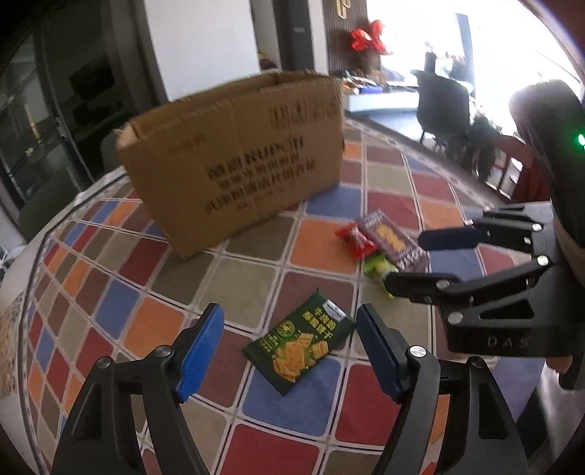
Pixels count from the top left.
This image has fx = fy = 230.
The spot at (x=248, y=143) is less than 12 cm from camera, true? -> no
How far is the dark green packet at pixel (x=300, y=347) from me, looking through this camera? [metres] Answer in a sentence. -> The estimated depth of the dark green packet at pixel (x=300, y=347) from the camera is 0.163 m.
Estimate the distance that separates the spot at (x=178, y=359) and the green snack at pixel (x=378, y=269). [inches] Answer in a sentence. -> The distance from the spot at (x=178, y=359) to the green snack at pixel (x=378, y=269) is 7.1 in.
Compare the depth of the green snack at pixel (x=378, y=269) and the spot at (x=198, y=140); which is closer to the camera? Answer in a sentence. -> In the depth comparison of the green snack at pixel (x=378, y=269) and the spot at (x=198, y=140), the closer one is the spot at (x=198, y=140).
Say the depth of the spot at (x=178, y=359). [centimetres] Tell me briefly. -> The spot at (x=178, y=359) sits 6.9 cm from the camera.
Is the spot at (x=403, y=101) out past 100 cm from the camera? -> yes
